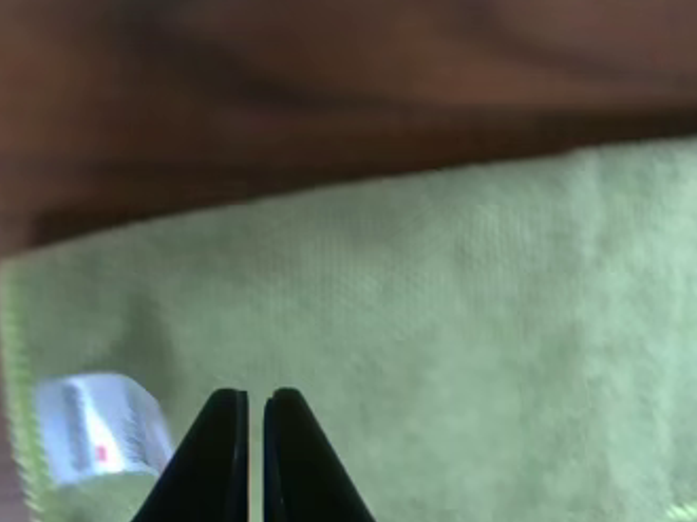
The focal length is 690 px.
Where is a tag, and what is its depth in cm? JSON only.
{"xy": [104, 425], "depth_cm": 15.6}
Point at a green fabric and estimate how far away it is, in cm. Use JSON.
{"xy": [592, 337], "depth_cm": 18.2}
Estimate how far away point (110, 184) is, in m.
0.17
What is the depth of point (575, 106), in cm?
19.6
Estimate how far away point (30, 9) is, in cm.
17.6
